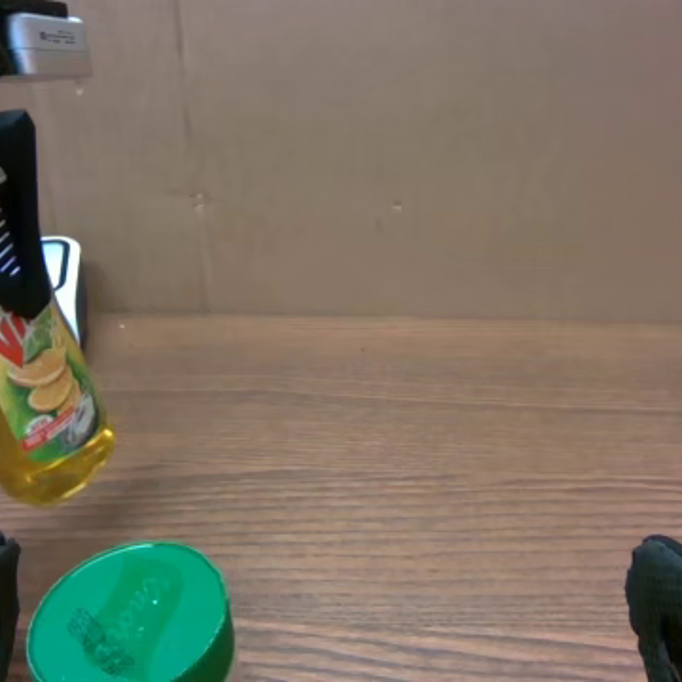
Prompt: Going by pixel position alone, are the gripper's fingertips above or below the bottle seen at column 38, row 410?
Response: below

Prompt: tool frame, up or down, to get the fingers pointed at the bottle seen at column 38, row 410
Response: down

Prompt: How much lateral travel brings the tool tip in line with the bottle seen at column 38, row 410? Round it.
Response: 13 cm to the left

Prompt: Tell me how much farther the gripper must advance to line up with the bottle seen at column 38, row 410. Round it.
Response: 16 cm

